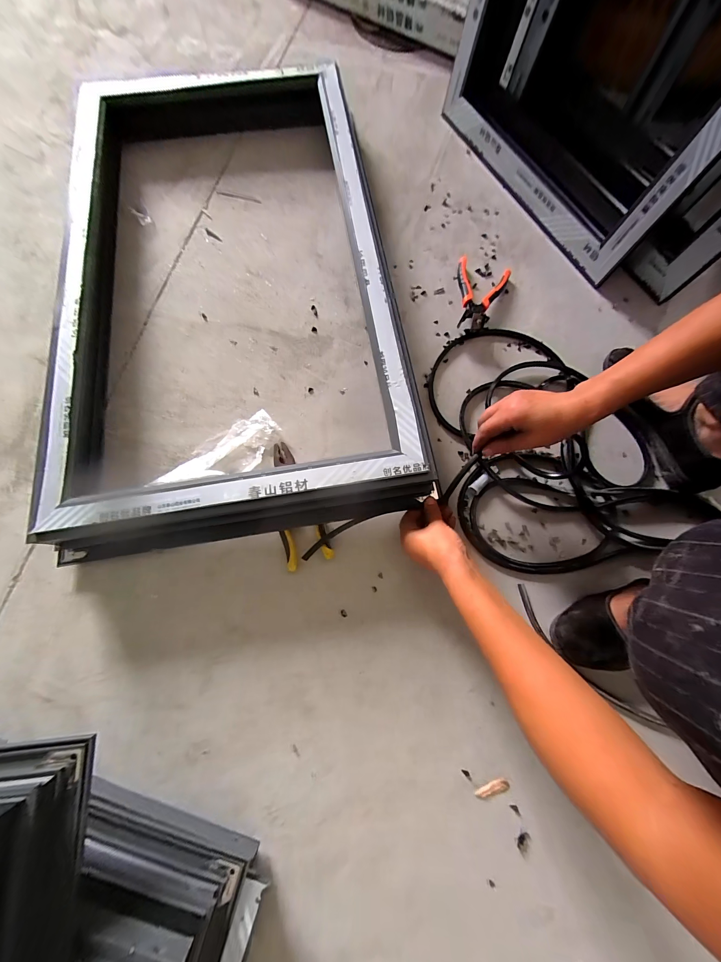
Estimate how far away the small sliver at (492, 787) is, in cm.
39.7
